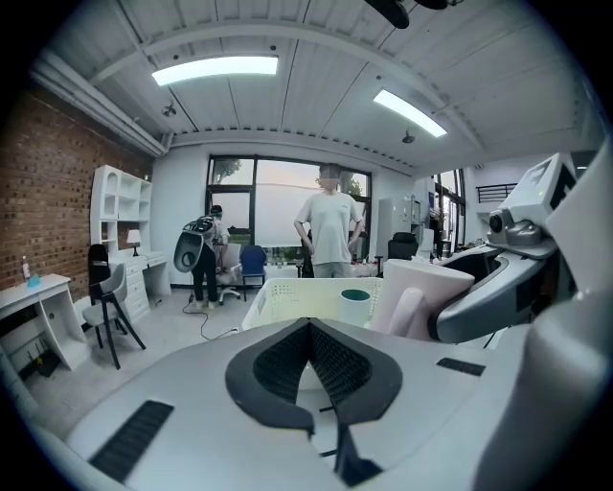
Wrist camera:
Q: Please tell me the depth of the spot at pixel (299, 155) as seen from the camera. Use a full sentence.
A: From where the picture was taken, the spot at pixel (299, 155) is about 2.613 meters away.
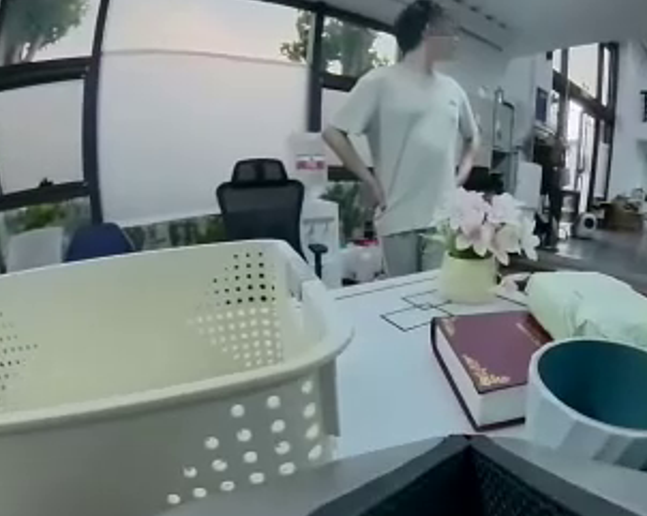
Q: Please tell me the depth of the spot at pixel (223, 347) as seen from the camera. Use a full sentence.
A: From where the picture was taken, the spot at pixel (223, 347) is about 0.336 meters away.
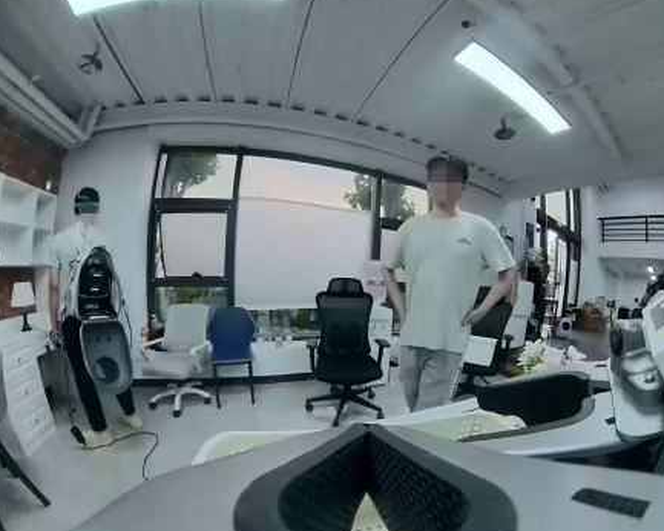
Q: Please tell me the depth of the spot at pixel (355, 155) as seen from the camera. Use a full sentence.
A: From where the picture was taken, the spot at pixel (355, 155) is about 2.745 meters away.
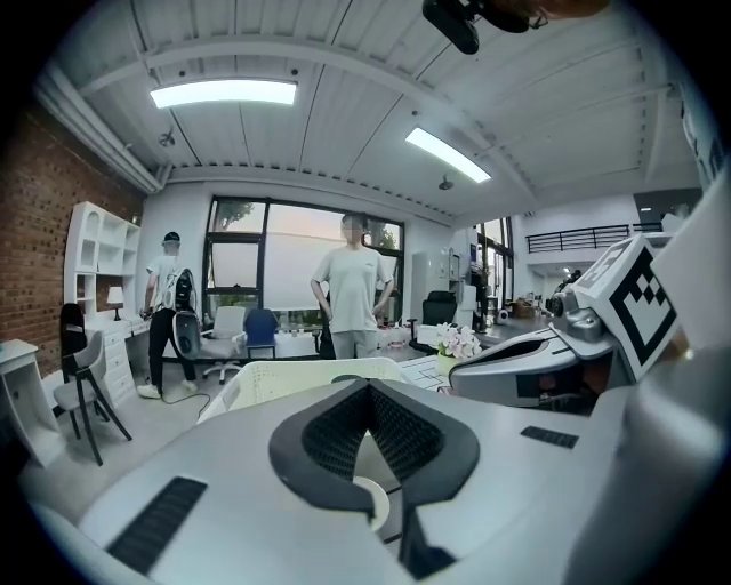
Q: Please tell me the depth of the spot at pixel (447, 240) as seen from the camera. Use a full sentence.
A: From where the picture was taken, the spot at pixel (447, 240) is about 3.667 meters away.
